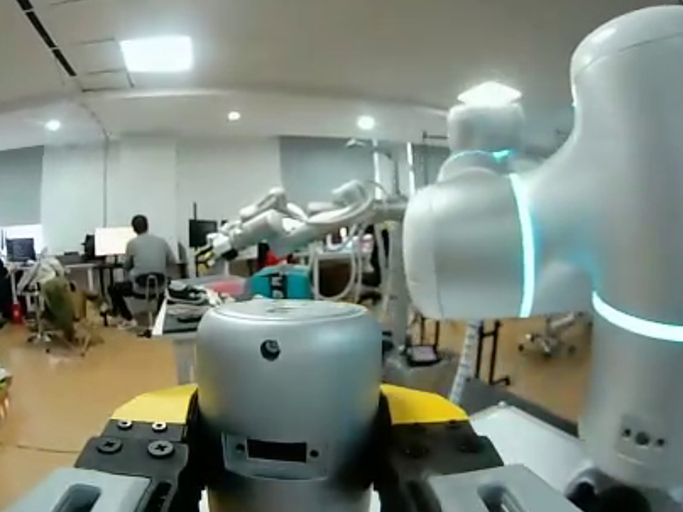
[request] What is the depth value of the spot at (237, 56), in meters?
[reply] Depth: 2.731 m.
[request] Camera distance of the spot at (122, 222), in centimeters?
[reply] Approximately 394.0 cm.
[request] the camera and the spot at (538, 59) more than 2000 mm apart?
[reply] yep
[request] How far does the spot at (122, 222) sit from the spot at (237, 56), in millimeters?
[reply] roughly 2629 mm
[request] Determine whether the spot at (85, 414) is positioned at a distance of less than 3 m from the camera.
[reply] yep
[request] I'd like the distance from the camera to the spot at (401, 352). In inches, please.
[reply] The depth is 83.9 in.
